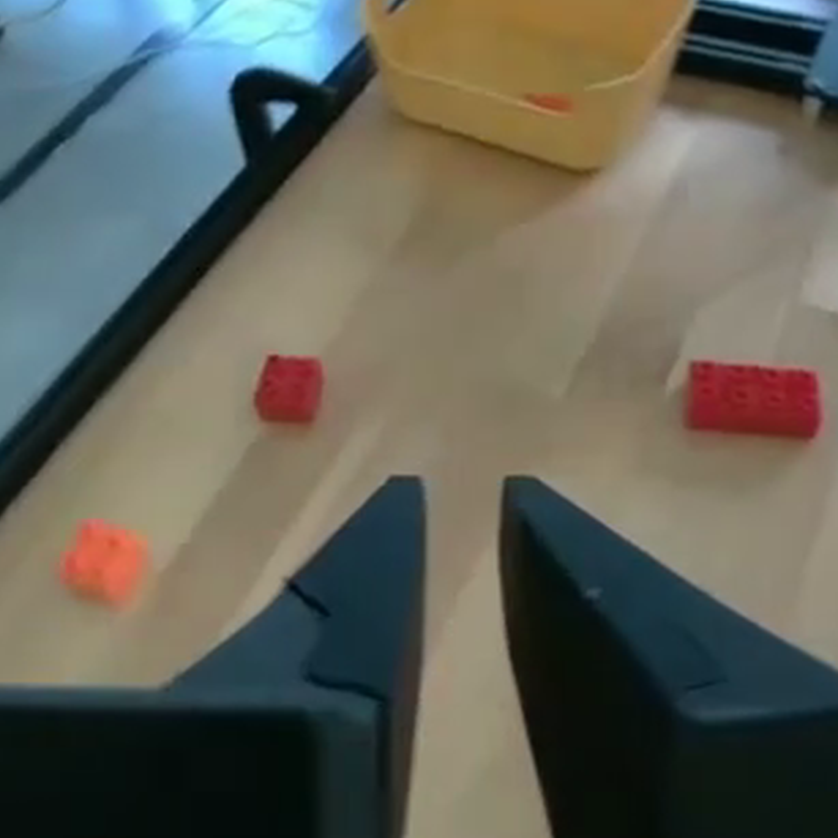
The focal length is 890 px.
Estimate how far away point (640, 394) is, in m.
0.488
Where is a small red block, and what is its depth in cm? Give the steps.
Position in the image: (743, 397)
Edge pixels: (689, 394), (820, 405)
Apparent size = sqrt((820 - 689)**2 + (405 - 394)**2) = 131 px
Actual size ~ 6.4 cm
Distance = focal length * actual size / apparent size = 890 * 6.4 / 131 = 43.5 cm
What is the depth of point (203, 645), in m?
0.425
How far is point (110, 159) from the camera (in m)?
2.163
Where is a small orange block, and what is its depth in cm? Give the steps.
Position in the image: (107, 552)
Edge pixels: (69, 548), (140, 577)
Apparent size = sqrt((140 - 69)**2 + (577 - 548)**2) = 77 px
Actual size ~ 3.8 cm
Distance = focal length * actual size / apparent size = 890 * 3.8 / 77 = 43.9 cm
